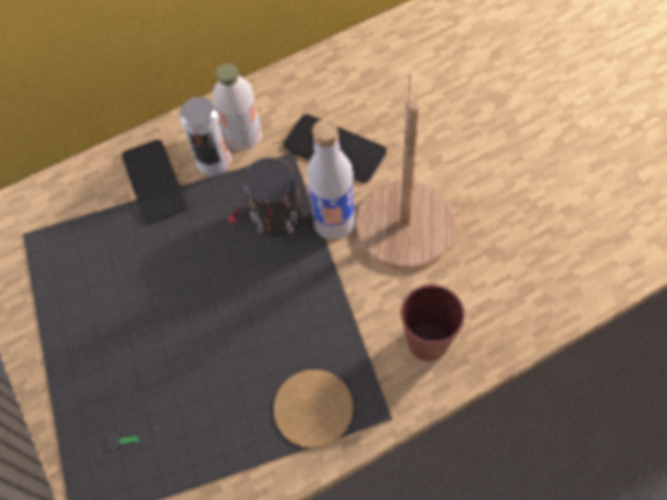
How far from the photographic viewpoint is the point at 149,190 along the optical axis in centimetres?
120.6

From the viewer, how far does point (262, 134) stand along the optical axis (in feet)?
4.12

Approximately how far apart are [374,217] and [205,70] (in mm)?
551

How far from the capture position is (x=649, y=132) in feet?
4.01

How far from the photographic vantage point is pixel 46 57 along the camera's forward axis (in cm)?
129.8

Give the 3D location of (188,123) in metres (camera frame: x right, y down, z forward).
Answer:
(-0.202, -0.177, 1.105)

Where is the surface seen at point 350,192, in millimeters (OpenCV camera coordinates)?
(23, -78, 1076)

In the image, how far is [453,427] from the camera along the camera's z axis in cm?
171.4

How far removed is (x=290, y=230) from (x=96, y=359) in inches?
12.84

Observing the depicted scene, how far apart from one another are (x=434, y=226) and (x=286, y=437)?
368mm

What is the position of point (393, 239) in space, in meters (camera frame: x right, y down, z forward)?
(0.087, -0.015, 1.143)

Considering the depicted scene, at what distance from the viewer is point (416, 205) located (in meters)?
1.17

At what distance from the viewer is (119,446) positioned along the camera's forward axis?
40.73 inches

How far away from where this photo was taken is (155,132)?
49.94 inches

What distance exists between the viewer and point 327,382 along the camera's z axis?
41.66 inches
